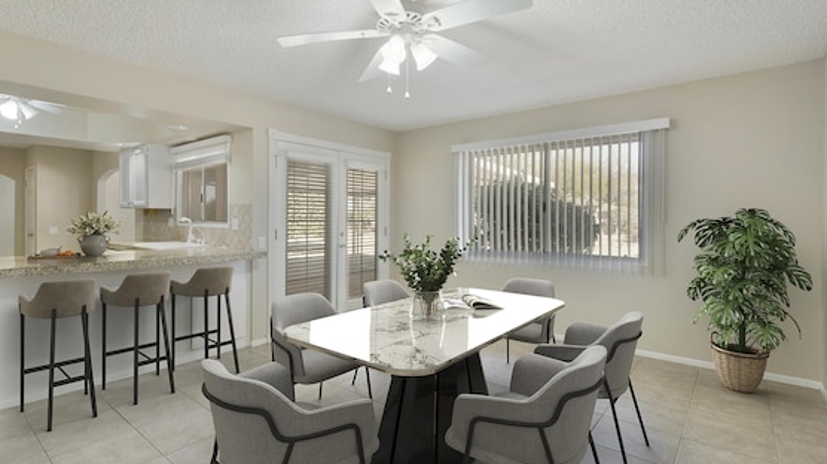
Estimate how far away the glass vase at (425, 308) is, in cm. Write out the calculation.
Endpoints: (412, 306), (442, 306)
True span ≈ 18.5 cm
Span in pixels = 442 - 412 = 30 px
Focal length ≈ 420 px
Distance = focal length × true span / span in pixels = 420 × 18.5 / 30 = 259.0 cm
